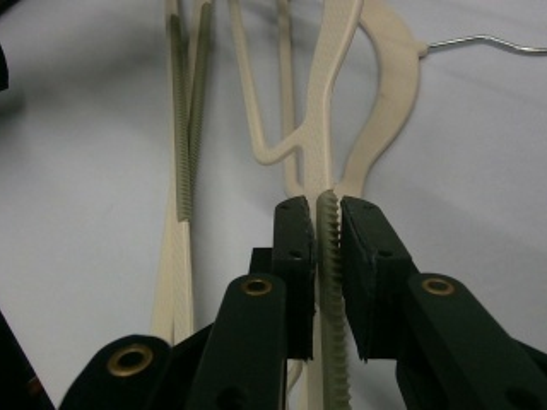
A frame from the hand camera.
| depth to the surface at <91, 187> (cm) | 21.0 |
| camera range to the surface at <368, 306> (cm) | 7.5 |
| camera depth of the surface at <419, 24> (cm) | 19.4 |
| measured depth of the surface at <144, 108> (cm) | 22.7 |
